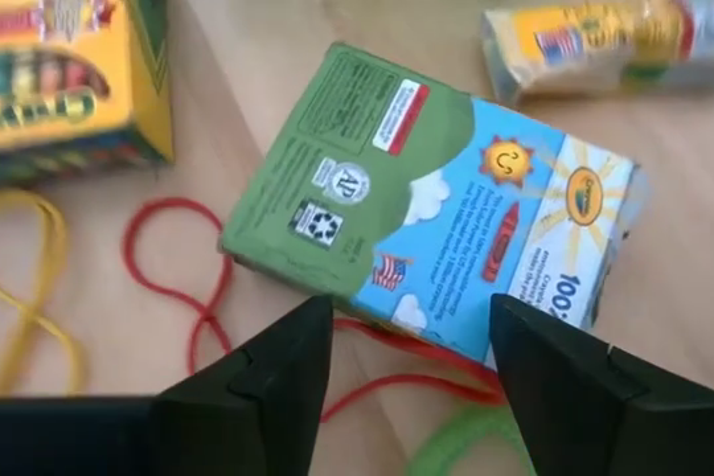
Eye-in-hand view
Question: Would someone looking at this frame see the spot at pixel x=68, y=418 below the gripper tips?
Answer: Yes.

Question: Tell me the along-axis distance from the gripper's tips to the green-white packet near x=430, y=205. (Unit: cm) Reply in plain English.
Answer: 1.6 cm from the fingertips.

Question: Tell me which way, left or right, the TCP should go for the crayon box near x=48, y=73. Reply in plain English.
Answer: left

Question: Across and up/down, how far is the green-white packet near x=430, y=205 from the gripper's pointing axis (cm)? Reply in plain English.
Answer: Move 0.5 cm right and 2.5 cm up.

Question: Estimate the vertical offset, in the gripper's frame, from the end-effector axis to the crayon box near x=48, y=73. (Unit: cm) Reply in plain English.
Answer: About 5.9 cm up.

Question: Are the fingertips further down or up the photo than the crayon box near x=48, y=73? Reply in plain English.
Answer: The fingertips are further down in the photo.

